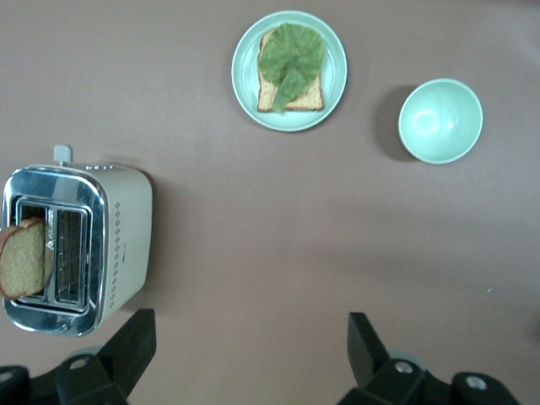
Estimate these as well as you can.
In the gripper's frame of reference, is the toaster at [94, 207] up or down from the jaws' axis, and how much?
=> up 4 centimetres
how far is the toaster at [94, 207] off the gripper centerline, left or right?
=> left 24 centimetres
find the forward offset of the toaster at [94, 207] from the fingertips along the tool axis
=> 29 centimetres
